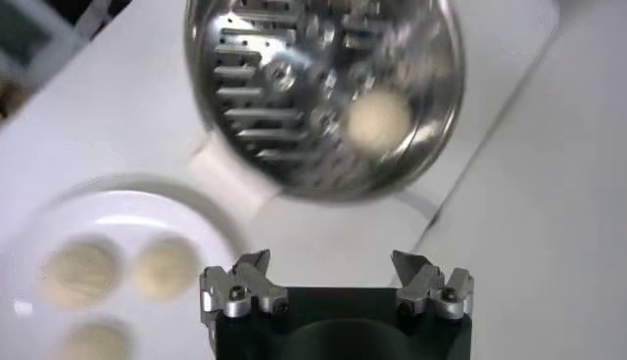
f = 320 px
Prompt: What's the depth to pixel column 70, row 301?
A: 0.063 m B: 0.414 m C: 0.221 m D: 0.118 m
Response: B: 0.414 m

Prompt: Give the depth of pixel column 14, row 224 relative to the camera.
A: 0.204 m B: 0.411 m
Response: B: 0.411 m

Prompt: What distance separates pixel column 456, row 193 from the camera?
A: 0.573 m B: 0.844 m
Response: A: 0.573 m

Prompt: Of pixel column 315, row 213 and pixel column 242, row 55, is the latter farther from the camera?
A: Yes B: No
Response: B: No

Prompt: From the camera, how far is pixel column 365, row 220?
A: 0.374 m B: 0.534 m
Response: B: 0.534 m

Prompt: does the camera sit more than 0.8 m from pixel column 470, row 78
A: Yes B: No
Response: B: No

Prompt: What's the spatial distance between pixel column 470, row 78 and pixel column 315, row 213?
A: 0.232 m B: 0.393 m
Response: B: 0.393 m

